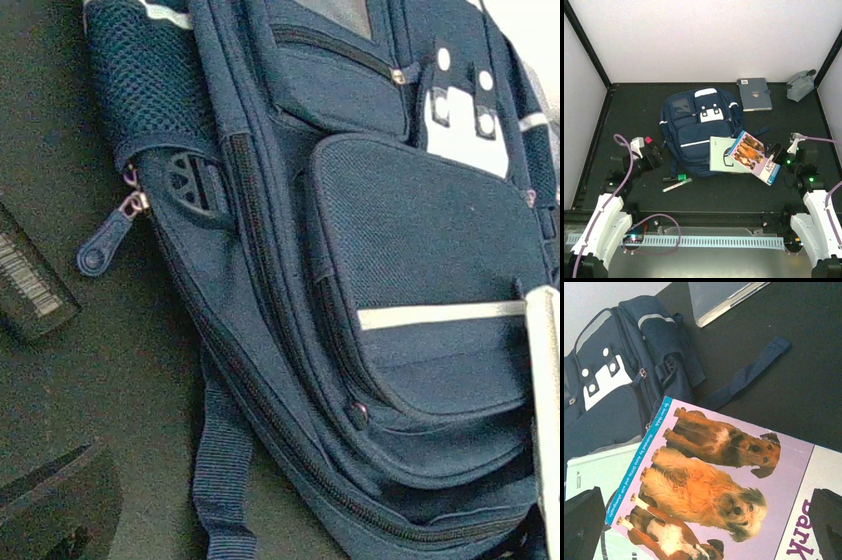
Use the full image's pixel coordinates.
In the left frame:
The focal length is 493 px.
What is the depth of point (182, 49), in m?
0.230
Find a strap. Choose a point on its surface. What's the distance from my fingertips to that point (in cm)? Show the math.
Where the fingertips would meet: pixel (341, 474), depth ≈ 9.6 cm
Strap: pixel (222, 489), depth ≈ 20.7 cm
Forward = object depth - fingertip depth = 20.7 - 9.6 = 11.1 cm
Right of the fingertips ≈ -5.0 cm
Down from the fingertips ≈ 4.5 cm
Distance = √(forward² + right² + down²) = √(11.1² + (-5.0)² + 4.5²) = 13.0 cm
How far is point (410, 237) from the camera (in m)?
0.262
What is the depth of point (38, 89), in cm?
21.6
